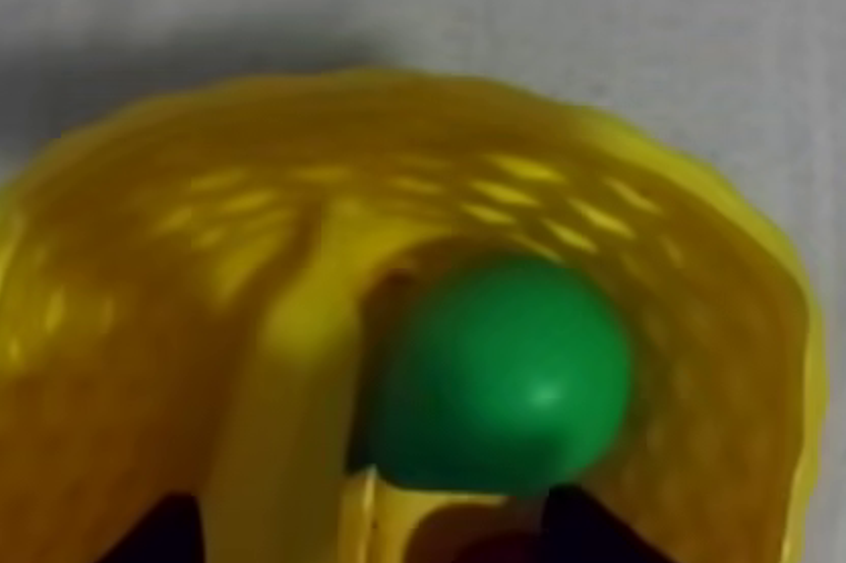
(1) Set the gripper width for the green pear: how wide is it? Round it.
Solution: 3 inches.
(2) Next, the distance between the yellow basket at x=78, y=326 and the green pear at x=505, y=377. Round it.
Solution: 5 inches.
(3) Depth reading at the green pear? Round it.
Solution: 8 inches.
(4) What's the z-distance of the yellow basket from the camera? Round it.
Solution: 8 inches.
